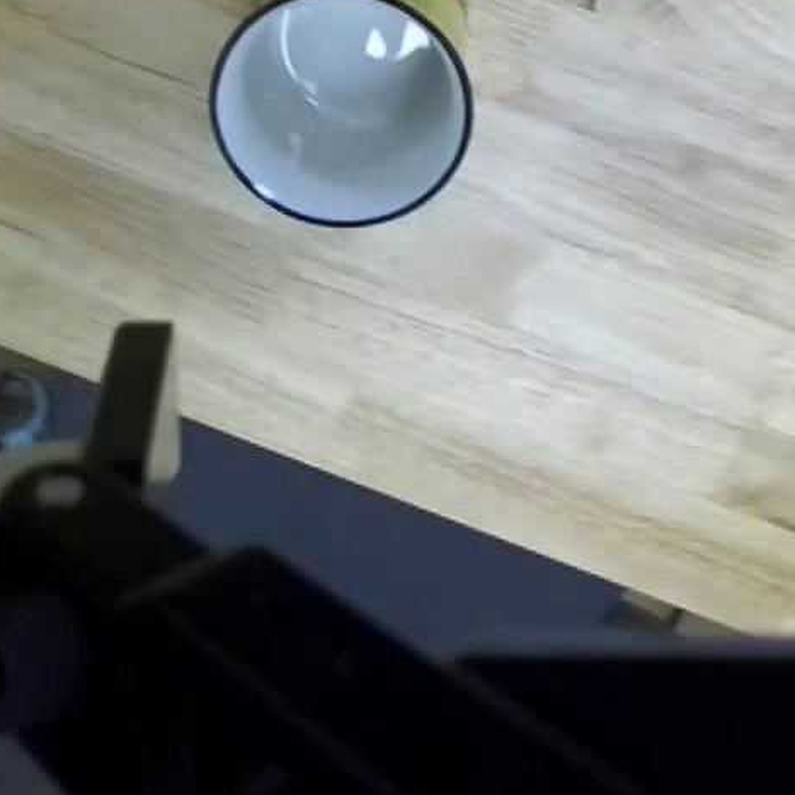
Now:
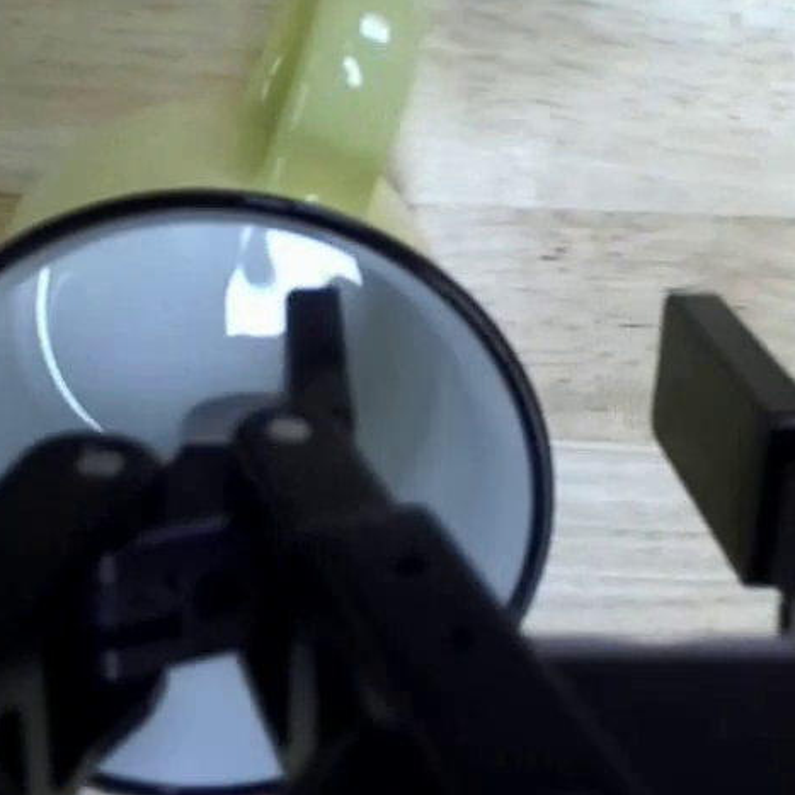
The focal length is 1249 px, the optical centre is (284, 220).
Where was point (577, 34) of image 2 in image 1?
out of view
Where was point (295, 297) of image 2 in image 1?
moved
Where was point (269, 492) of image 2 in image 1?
on the gripper
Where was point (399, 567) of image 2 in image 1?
on the gripper
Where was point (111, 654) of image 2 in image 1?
on the gripper
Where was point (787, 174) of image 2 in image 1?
out of view
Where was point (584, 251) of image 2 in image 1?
out of view
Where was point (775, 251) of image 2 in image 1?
out of view
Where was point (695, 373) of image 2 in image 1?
on the gripper
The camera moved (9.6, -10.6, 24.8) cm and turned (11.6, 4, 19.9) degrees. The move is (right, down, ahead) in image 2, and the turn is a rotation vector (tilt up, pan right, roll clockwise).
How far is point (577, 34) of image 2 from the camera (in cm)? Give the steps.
Match in image 1: out of view, so can't triangulate
Estimated depth ≈ 24.0 cm
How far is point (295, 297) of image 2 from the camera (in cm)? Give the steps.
Match in image 1: it moved, so can't triangulate
Estimated depth ≈ 16.1 cm
